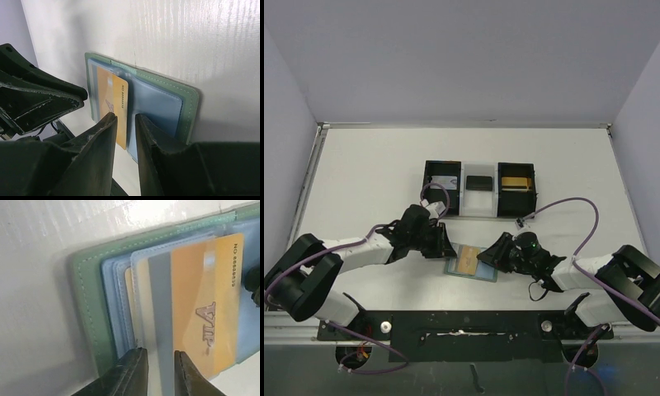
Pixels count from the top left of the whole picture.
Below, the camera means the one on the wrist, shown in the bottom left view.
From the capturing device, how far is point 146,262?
0.481ft

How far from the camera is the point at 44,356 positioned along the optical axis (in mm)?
142

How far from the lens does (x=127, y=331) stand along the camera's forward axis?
15.1cm

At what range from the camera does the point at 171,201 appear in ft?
0.52

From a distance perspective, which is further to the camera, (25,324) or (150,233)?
(150,233)

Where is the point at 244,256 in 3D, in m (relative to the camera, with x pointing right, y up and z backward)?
(0.068, 0.025, -0.189)

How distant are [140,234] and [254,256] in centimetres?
8.4

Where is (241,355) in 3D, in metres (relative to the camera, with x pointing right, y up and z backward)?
(0.076, -0.039, -0.212)

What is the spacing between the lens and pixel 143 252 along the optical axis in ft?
0.48

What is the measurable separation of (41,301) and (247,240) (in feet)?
0.40

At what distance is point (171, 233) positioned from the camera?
0.16 m

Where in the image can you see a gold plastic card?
[209,311]

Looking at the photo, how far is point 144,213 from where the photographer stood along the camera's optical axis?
0.495ft

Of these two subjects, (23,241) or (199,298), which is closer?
(23,241)

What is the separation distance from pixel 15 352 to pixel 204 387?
0.260ft

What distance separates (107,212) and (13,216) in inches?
1.48

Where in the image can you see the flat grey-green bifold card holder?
(86,311)

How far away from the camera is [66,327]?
0.14m

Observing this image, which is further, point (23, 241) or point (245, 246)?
point (245, 246)
